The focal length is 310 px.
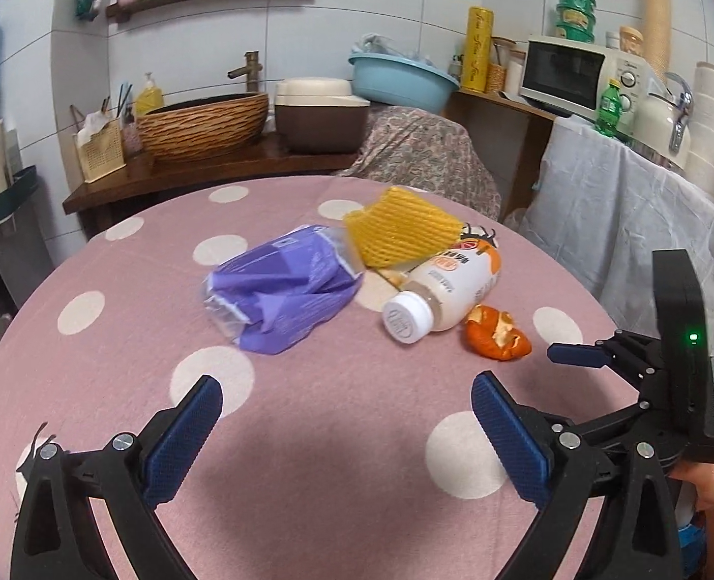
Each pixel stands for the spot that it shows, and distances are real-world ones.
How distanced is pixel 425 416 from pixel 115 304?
0.323 m

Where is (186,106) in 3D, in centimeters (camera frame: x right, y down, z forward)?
(-52.3, -57.0, 74.0)

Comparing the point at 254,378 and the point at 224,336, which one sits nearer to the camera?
the point at 254,378

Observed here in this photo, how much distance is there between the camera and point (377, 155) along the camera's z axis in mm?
732

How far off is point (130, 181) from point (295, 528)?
78.2 cm

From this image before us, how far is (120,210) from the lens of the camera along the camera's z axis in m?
0.618

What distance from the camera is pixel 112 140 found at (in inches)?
23.40

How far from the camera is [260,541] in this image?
5.22 inches

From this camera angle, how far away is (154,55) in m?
0.666

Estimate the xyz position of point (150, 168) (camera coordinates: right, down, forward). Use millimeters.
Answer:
(-533, -317, 637)

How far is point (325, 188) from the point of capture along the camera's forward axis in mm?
513

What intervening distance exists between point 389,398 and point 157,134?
2.483 feet

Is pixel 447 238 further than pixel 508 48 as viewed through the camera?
No

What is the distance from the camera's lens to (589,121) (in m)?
0.595

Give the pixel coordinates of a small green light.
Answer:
[693, 338]

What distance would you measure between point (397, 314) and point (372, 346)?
0.041 metres

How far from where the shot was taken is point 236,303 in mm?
221

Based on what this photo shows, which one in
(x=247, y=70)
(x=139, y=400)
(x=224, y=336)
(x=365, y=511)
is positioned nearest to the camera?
(x=365, y=511)
